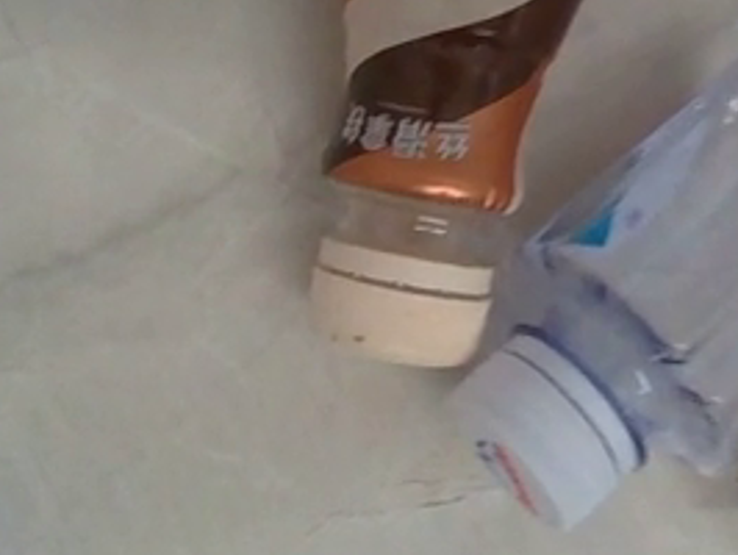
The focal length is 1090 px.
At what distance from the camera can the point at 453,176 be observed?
0.599 ft

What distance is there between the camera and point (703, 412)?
0.605 ft

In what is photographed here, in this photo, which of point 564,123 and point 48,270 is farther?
point 564,123

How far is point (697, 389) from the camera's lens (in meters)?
0.18

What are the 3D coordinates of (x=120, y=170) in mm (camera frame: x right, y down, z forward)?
(-46, -20, 203)

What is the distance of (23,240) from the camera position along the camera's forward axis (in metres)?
0.20

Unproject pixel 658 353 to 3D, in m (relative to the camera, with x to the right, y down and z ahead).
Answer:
(0.049, 0.013, 0.183)

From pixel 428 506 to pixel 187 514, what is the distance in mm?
47

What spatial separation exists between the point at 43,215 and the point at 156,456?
0.159 feet

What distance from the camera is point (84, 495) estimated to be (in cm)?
20.2

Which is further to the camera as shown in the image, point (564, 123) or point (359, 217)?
point (564, 123)

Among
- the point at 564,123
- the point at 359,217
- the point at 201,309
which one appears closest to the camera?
the point at 359,217

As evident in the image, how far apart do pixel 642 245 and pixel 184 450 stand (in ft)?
0.30

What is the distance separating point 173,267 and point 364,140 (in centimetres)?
4.7

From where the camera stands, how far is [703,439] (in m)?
0.19

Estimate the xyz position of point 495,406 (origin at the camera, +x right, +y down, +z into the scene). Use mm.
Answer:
(21, 21, 186)

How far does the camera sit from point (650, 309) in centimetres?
18.2

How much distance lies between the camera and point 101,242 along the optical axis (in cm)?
20.2

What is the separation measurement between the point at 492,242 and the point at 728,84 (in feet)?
0.20

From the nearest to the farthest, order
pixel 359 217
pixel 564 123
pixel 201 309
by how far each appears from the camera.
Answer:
pixel 359 217 < pixel 201 309 < pixel 564 123

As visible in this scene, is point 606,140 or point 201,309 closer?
point 201,309

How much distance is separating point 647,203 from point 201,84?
0.09 metres

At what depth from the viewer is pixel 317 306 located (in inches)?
7.63
